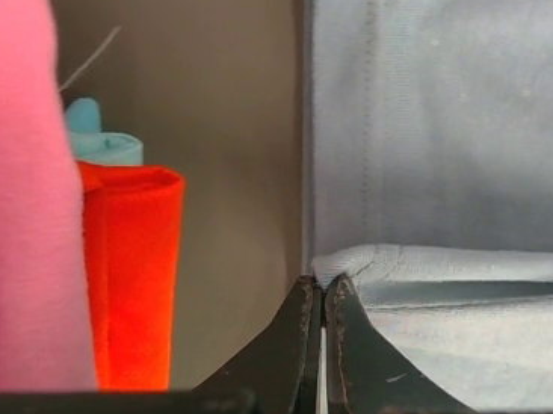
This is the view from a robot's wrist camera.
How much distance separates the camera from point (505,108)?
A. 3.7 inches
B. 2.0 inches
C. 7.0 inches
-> C
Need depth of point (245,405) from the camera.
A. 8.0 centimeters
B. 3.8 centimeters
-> B
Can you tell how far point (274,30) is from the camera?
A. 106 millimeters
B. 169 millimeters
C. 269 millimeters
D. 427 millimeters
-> B
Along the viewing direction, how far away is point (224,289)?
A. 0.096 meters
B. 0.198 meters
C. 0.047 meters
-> B
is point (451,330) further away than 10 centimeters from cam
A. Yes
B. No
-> A
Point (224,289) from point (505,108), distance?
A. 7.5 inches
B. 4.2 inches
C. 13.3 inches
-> B
